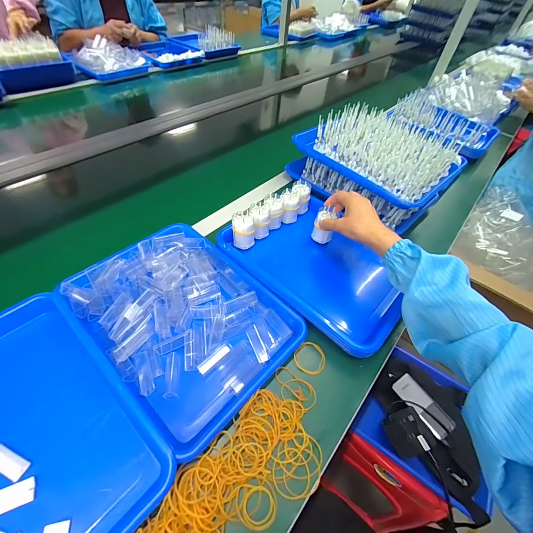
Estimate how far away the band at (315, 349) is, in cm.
41.6
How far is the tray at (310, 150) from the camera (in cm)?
63.2
